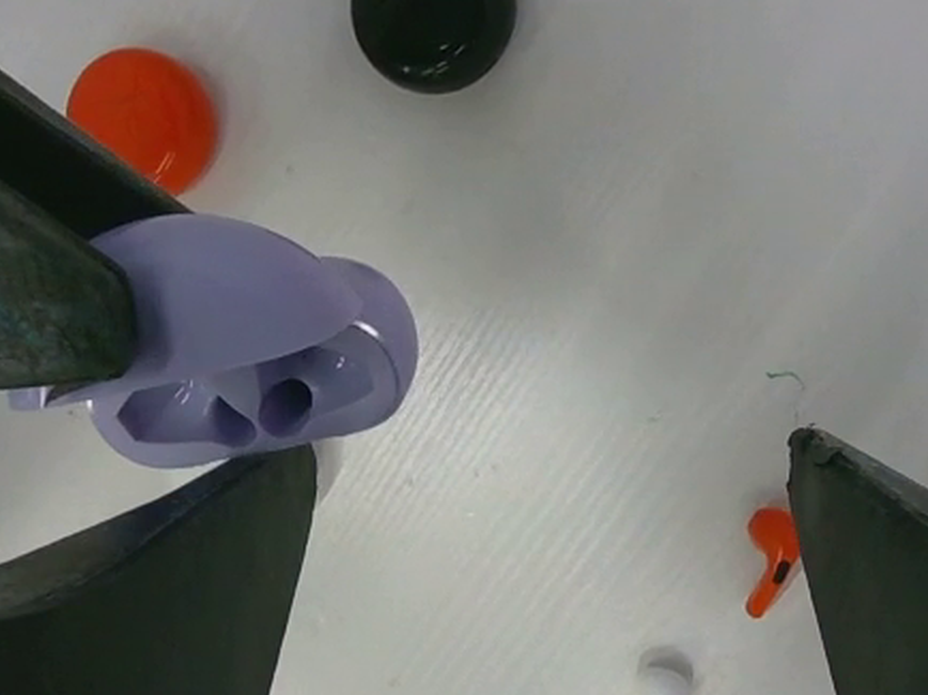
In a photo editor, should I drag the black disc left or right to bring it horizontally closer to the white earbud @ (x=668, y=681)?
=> right
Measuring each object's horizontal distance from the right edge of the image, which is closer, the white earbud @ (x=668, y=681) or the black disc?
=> the white earbud
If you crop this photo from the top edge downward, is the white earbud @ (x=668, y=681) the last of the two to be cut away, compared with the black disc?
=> yes
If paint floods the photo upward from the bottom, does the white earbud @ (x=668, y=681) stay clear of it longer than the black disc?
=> no
